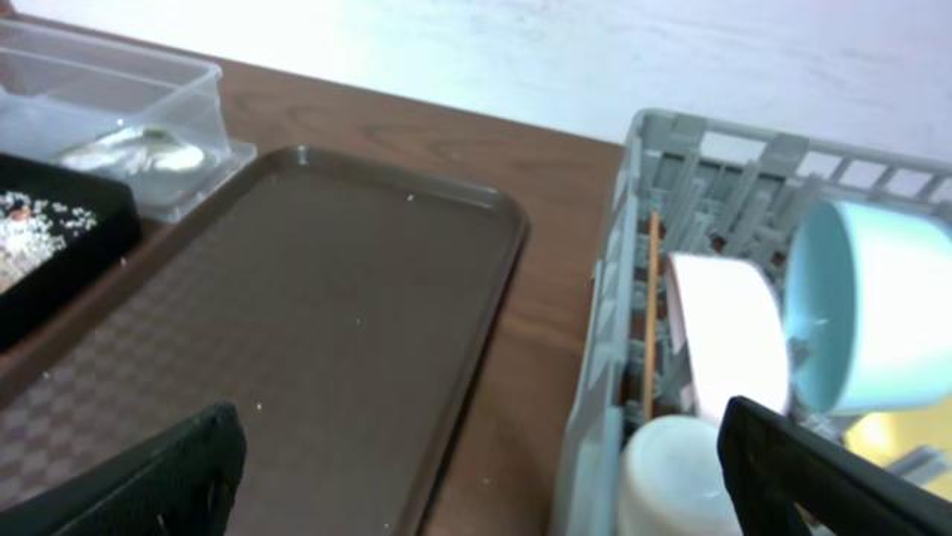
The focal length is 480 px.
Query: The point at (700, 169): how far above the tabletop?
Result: It's 0.054 metres up.
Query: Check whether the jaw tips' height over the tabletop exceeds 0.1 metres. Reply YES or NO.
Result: YES
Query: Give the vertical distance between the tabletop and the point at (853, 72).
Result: Its height is 0.135 metres.
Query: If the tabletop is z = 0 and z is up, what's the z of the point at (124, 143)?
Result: It's 0.046 metres up.
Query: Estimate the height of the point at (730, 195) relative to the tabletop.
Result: Its height is 0.038 metres.
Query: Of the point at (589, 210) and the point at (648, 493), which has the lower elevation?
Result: It's the point at (589, 210).
